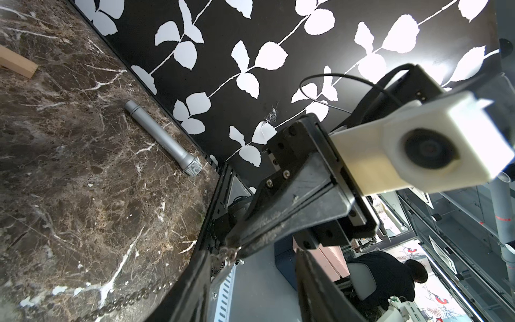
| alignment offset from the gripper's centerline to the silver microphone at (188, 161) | 6.7 in left / 5.6 in down |
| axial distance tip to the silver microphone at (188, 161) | 14.3 in |
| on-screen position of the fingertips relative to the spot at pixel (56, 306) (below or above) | above |
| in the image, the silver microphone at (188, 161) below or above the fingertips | above |
